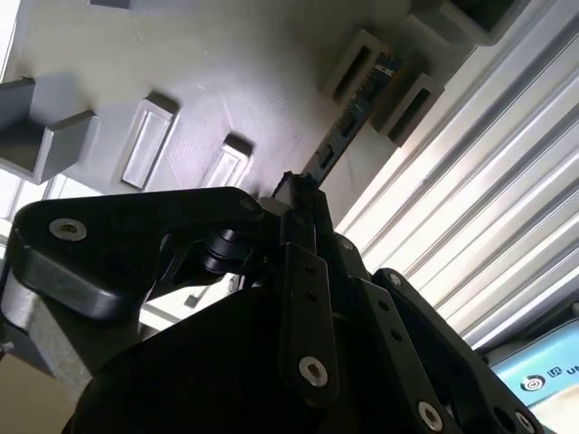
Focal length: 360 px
What's the camera's distance to pixel x=57, y=295? -> 66 mm.
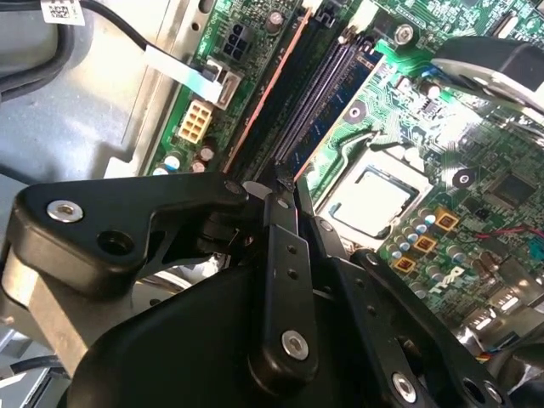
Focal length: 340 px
What's the camera's distance to pixel x=36, y=269? -> 66 mm.
